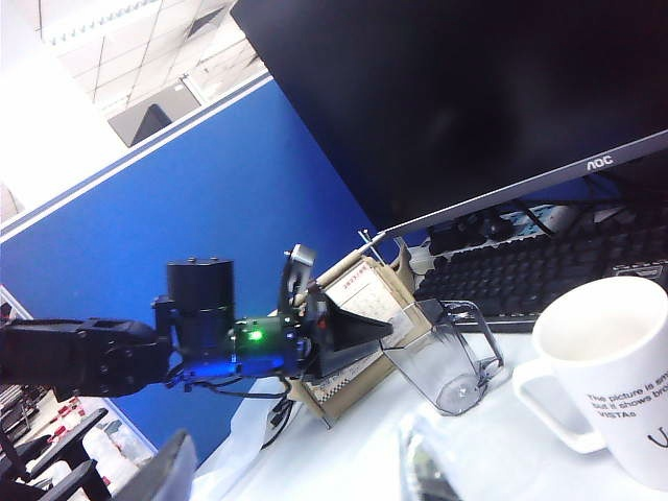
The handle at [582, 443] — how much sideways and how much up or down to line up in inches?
right: 7.5; down: 9.2
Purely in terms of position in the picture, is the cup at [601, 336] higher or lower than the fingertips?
higher
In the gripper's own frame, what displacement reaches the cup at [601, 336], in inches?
right: 7.4; down: 5.7; forward: 7.7
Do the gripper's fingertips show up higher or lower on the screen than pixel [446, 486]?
higher
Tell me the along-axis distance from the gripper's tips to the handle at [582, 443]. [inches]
6.9
